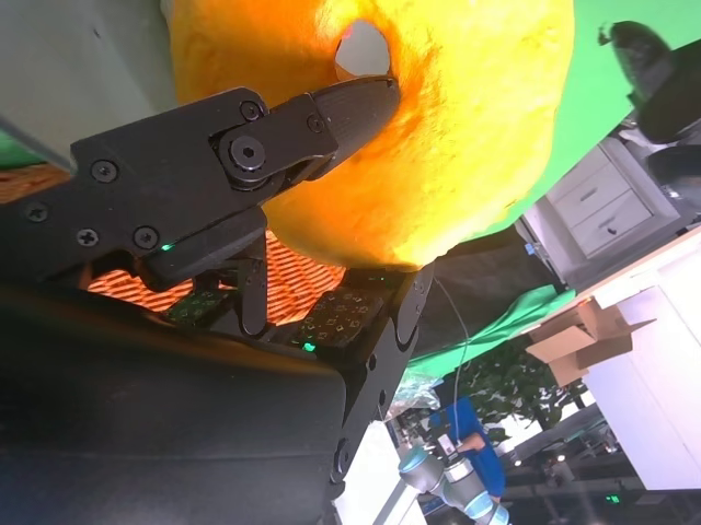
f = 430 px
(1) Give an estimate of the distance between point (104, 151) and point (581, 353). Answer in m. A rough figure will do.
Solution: Approx. 2.8 m.
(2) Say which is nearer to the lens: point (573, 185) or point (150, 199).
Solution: Point (150, 199).
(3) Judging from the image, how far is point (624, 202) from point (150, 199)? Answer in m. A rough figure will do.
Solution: Approx. 2.3 m.
